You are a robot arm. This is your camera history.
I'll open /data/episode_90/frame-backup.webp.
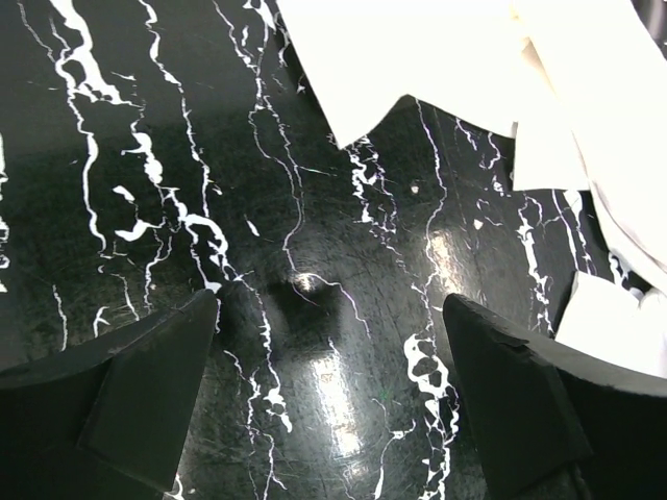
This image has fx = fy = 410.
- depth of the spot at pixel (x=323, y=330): 0.235 metres
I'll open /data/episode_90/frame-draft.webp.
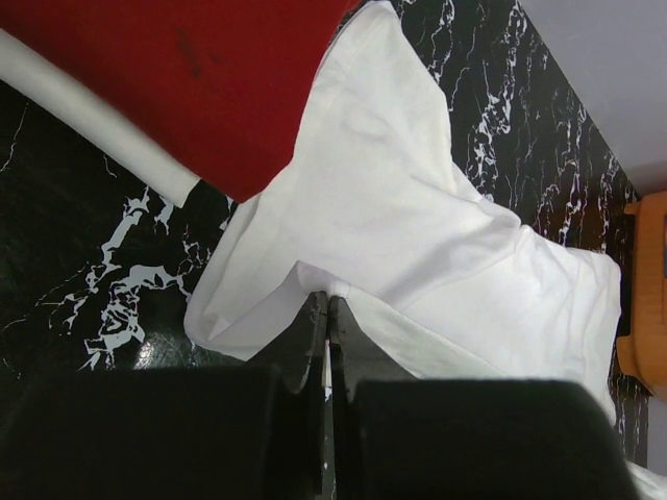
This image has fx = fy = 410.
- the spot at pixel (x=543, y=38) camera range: 0.593 metres
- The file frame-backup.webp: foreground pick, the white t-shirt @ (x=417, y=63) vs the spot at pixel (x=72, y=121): the spot at pixel (x=72, y=121)
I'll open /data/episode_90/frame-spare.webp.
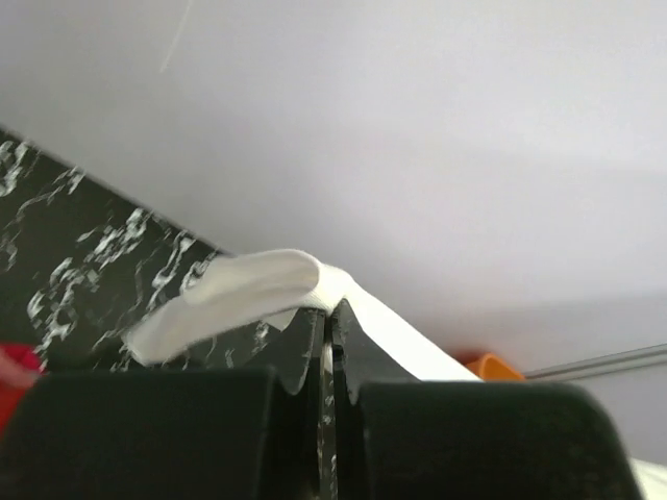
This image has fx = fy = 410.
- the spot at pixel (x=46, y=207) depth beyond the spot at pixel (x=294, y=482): 0.442 metres
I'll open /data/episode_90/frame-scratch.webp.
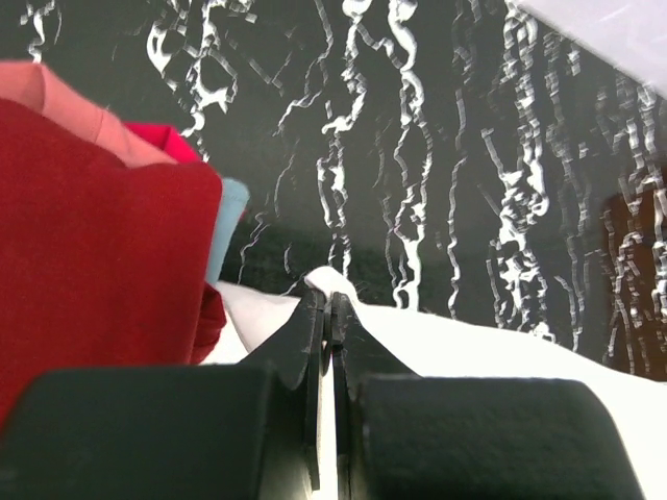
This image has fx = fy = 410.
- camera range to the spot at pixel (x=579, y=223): 0.373 metres
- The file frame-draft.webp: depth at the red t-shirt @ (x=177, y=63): 0.152 metres
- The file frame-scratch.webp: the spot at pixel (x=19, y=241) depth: 0.099 metres
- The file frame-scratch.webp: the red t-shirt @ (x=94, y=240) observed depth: 0.107 metres
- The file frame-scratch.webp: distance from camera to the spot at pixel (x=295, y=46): 0.269 metres
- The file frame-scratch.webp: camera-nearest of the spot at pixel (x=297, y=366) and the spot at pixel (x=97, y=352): the spot at pixel (x=297, y=366)
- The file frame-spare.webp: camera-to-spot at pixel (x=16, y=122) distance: 0.493 metres
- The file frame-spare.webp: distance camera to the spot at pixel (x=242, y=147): 0.484 metres
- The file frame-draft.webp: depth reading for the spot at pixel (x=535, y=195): 0.527 metres
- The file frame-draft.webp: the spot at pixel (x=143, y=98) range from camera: 0.149 metres
